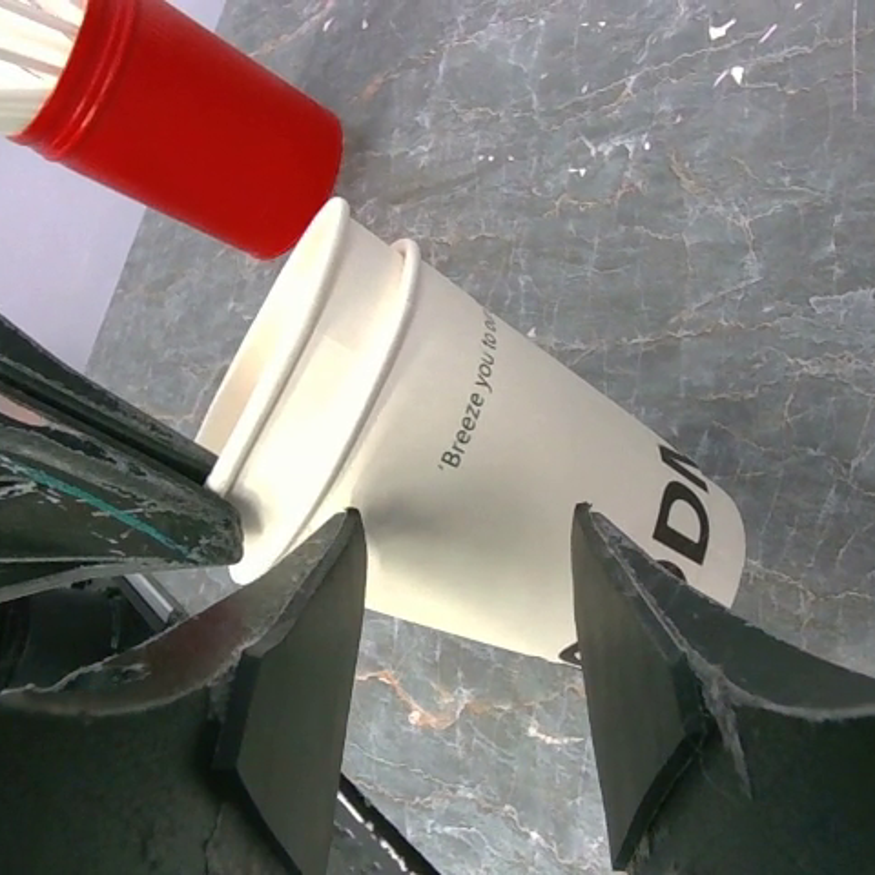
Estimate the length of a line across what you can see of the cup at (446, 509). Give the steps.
Physical size ≈ 6.9 cm
Edge pixels: (370, 607), (560, 363)
Size in the image = √((560 - 370)² + (607 - 363)²) = 309 px
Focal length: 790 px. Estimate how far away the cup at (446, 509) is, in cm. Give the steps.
Distance from the camera = focal length · physical size / size in the image = 790 · 6.9 / 309 = 17.6 cm
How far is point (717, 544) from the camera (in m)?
0.205
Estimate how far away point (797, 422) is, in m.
0.255
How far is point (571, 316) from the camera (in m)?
0.328
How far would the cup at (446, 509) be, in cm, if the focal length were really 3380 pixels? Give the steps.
Distance from the camera = focal length · physical size / size in the image = 3380 · 6.9 / 309 = 75.5 cm
